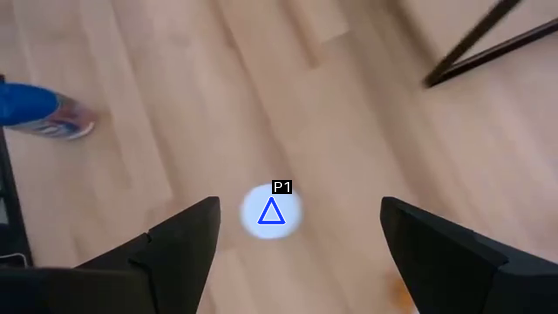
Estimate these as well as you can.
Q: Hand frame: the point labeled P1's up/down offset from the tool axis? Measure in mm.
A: down by 62
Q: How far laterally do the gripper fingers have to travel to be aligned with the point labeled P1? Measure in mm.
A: left by 15
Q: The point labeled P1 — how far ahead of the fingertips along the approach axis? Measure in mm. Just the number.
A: 100
